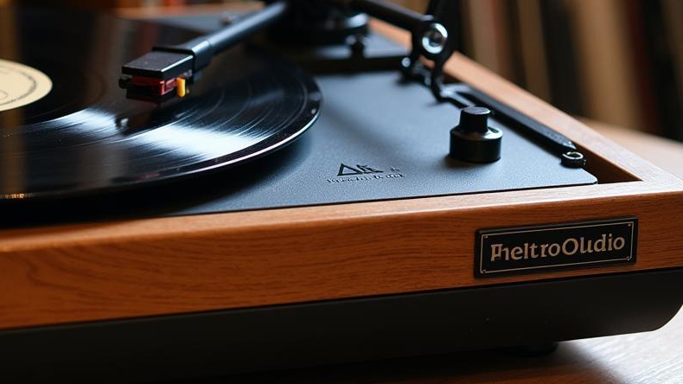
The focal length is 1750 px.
Need depth of pixel 338,353 from the camera. (in cm) No need to be exact.

Roughly 54cm.

Need depth of the nameplate badge from the camera. (in cm) No need to be exact.

Roughly 54cm.

Need depth of the black control knob @ 475,137 from the camera. (in cm) No need to be exact.

Roughly 58cm.

